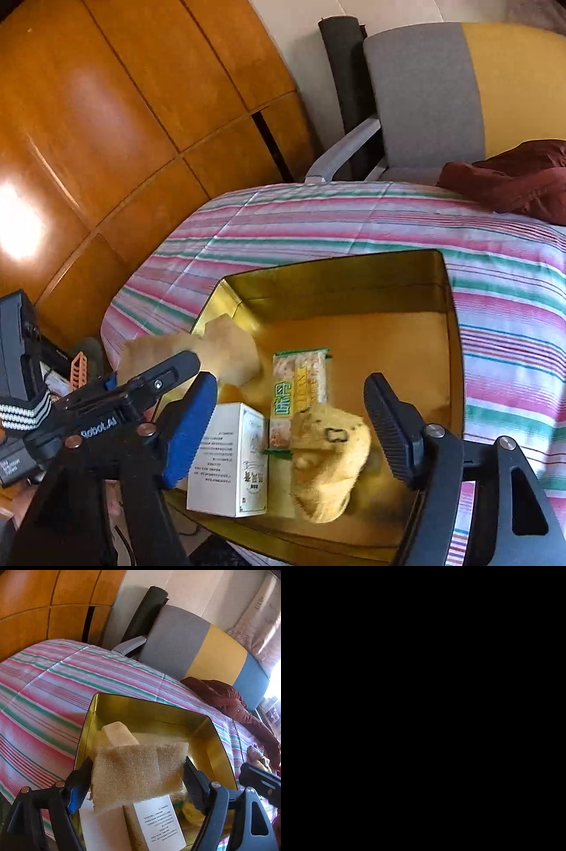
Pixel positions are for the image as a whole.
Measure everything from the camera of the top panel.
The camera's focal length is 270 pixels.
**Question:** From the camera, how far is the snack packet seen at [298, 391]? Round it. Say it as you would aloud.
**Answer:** Twenty-two centimetres.

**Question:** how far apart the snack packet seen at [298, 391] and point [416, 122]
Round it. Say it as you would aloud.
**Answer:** Ninety-one centimetres.

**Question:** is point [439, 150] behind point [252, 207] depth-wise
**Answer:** Yep.

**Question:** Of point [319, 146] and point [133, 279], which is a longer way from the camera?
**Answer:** Point [319, 146].

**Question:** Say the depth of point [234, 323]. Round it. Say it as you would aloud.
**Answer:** Twenty-seven centimetres.

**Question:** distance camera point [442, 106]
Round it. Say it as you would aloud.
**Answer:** Sixty centimetres.

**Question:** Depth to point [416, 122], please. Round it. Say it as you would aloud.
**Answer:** Seventy centimetres.

